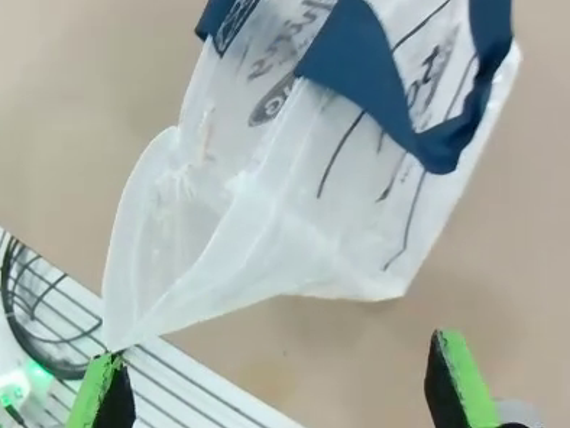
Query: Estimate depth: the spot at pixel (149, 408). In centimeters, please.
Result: 65.0
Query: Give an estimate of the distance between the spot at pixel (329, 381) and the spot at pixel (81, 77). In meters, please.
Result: 0.417
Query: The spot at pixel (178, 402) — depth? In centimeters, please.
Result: 64.5
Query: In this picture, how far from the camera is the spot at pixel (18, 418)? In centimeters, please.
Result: 66.7
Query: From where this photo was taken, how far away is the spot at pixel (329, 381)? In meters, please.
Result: 0.453
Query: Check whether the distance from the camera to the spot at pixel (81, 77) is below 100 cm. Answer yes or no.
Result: yes
